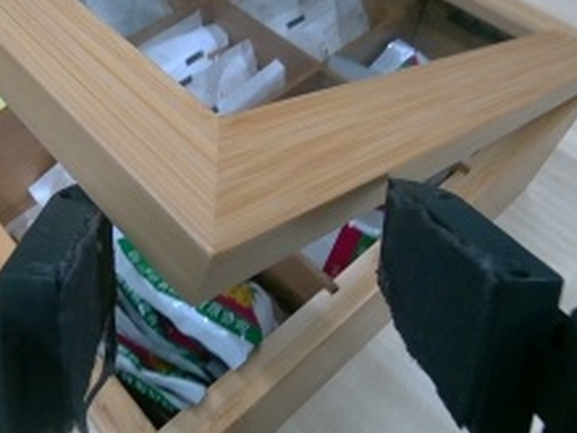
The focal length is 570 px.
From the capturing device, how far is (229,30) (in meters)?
0.26

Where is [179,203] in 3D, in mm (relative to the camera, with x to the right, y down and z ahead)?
(-16, -2, 83)

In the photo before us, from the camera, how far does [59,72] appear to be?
3.68 inches

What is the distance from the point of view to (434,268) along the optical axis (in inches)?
3.38

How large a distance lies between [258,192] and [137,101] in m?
0.03

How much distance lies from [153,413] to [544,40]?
0.20m

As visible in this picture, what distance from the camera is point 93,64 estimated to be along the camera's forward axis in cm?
10.1

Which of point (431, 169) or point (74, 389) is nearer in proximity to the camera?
point (74, 389)

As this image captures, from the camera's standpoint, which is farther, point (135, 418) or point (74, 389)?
point (135, 418)

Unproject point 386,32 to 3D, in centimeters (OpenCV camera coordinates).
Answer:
(4.3, -8.2, 25.9)

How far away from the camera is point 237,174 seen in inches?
3.63

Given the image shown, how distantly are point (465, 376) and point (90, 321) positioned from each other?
0.167ft

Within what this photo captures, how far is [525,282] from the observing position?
7.3cm

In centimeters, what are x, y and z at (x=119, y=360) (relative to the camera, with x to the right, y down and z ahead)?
(-5.1, 4.4, 17.0)

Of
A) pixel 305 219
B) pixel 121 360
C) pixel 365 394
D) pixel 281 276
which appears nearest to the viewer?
pixel 305 219

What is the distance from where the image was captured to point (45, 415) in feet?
0.23

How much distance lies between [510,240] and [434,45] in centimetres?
21.3

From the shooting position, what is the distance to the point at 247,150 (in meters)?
0.10

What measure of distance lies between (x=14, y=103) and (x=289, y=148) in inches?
2.08

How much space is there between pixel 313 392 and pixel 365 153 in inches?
5.49

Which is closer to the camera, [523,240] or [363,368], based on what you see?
[363,368]

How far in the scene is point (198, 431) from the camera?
155mm

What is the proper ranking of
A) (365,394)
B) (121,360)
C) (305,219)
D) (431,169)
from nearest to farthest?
(305,219), (431,169), (121,360), (365,394)
